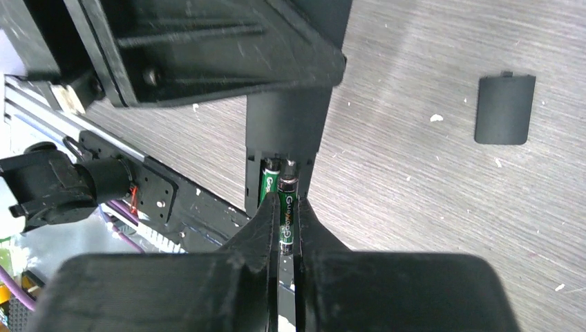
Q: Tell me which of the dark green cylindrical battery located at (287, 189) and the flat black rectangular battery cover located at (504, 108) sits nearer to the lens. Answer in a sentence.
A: For the dark green cylindrical battery located at (287, 189) versus the flat black rectangular battery cover located at (504, 108), closer to the camera is the dark green cylindrical battery.
